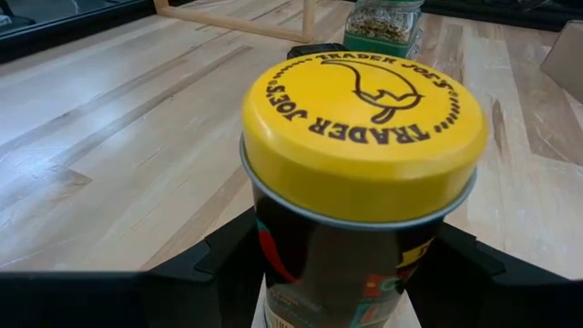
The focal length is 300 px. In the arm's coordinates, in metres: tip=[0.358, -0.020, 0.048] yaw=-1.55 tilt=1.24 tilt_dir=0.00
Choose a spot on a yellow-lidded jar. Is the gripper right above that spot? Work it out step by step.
Yellow-lidded jar: at (365, 137)
Going straight down, the gripper lands at: (321, 219)
Error right in the image ≈ -0.002 m
Error up in the image ≈ -0.029 m (measured in the arm's xy plane; from this camera angle, the point appears above the landing spot)
Image right, in the arm's axes = (cos(yaw), sin(yaw)) = (cos(-1.55), sin(-1.55)) = (0.021, -1.000)
Image up, in the arm's axes = (-sin(yaw), cos(yaw)) = (1.000, 0.021)
Move = error right * image right + error up * image up = -0.002 * (0.021, -1.000) + (-0.029) * (1.000, 0.021) = (-0.029, 0.001) m
Target = tip + move = (0.358, -0.020) + (-0.029, 0.001) = (0.329, -0.019) m
Distance to move = sqrt((-0.029)^2 + 0.001^2) = 0.029 m
Lined up (within 0.02 m)? 0.029 >= 0.02, so no
